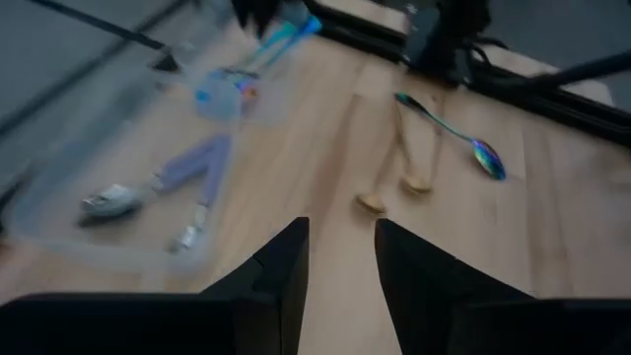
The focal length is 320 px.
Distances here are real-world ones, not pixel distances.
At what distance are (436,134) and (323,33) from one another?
10.58 inches

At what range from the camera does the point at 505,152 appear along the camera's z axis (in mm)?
482

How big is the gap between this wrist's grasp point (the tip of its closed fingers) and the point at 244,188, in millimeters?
271

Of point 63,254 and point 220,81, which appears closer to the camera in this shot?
point 63,254

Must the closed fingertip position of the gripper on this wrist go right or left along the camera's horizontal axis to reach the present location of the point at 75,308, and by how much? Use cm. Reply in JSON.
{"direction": "left", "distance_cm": 3.6}

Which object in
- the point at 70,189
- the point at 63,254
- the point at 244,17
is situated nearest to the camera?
the point at 63,254

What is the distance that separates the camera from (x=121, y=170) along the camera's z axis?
347mm

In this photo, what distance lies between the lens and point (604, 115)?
0.552 metres

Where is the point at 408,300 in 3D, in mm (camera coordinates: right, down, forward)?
(22, 29, 78)

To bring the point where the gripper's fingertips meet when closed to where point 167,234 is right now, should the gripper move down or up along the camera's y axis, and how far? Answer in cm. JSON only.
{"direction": "down", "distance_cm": 3.5}

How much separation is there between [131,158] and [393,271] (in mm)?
358

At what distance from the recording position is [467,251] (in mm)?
372

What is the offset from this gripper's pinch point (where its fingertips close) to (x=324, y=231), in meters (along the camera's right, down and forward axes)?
(-0.002, 0.037, 0.243)

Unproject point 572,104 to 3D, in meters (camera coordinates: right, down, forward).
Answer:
(0.448, -0.134, 0.554)

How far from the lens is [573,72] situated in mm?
489

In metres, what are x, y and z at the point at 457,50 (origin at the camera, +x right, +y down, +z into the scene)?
(0.235, -0.216, 0.529)

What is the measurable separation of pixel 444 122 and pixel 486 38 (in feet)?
0.963

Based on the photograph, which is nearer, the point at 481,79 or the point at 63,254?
the point at 63,254

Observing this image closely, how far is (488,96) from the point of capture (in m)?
0.551

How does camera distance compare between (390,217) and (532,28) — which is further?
(532,28)

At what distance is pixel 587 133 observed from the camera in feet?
1.796

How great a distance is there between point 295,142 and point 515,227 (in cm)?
30.3

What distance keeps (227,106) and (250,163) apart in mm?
102

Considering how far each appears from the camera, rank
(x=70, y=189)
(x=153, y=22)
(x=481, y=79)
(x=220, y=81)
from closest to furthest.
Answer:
(x=70, y=189) < (x=220, y=81) < (x=481, y=79) < (x=153, y=22)

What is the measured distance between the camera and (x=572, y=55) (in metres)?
2.525

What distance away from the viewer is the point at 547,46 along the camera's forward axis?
8.308 feet

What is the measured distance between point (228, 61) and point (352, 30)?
0.236 m
